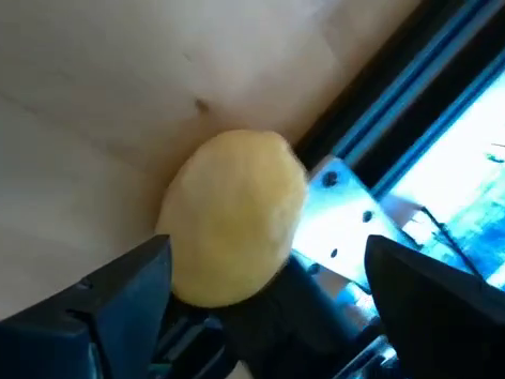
Query: If you cropped rows off the bottom of the photo one at a time, which of the black frame rail at column 382, row 118 or the metal bracket at column 345, row 198 would disappear first?
Result: the metal bracket
Query: Seen from the wrist camera, if the arm fetches the black frame rail at column 382, row 118 and brings it back to the gripper's starting point, is the trip back a move to the left?
Result: yes
Query: If a cloth is pulled across the picture starting from the right edge, which gets covered first: the black frame rail at column 382, row 118 or the loose lemon at column 232, row 214?
Result: the black frame rail
Query: Suppose a hand presses on the camera-view right side of the metal bracket at column 345, row 198 and shoves it sideways; will the metal bracket at column 345, row 198 go toward the gripper or away from the gripper?
Result: toward the gripper
Query: Which vertical edge of the frame is the closest one to the metal bracket at column 345, row 198, right or left?
Result: right
